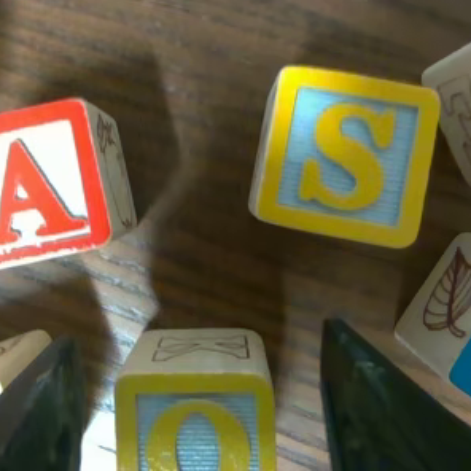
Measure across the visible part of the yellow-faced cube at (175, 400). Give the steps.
Actual size ≈ 2.9 cm
Edges: (116, 400), (272, 400)
Size in the image = 272 - 116 = 156 px
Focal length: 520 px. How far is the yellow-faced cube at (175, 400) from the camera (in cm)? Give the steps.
Distance = focal length × actual size / size in the image = 520 × 2.9 / 156 = 9.7 cm
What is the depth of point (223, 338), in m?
0.117
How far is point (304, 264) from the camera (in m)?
0.125
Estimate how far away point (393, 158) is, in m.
0.095
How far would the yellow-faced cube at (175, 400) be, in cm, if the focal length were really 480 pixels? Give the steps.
Distance = focal length × actual size / size in the image = 480 × 2.9 / 156 = 8.9 cm
